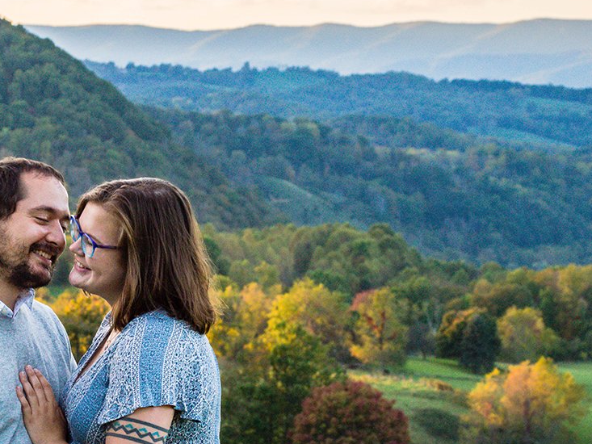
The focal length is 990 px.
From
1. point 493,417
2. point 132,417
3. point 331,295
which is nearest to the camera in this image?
point 132,417

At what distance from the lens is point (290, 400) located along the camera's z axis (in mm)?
35006

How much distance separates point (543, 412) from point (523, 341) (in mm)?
20676

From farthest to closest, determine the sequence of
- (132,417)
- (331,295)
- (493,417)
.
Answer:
1. (331,295)
2. (493,417)
3. (132,417)

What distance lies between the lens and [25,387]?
2958 mm

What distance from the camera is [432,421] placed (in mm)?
49491

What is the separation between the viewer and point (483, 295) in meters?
78.4

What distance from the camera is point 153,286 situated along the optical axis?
2.90m

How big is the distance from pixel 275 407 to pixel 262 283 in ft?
119

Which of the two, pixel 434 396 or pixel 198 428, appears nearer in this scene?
pixel 198 428

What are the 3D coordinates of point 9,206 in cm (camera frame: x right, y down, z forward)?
(-89, -5, 301)

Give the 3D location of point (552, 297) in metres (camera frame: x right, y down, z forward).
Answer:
(20.43, 6.07, 80.06)

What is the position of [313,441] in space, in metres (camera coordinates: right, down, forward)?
(0.53, 6.68, 29.85)

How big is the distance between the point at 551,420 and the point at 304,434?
23691 mm

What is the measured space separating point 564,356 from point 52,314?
244ft

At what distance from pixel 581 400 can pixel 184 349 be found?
186ft

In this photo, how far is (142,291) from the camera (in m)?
2.91

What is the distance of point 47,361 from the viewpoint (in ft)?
10.4

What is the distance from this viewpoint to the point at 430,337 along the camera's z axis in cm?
7330

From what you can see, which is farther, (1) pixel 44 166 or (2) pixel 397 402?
(2) pixel 397 402

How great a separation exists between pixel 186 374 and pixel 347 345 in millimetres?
62679

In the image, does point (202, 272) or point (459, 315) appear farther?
point (459, 315)

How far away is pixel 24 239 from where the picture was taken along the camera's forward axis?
303 centimetres
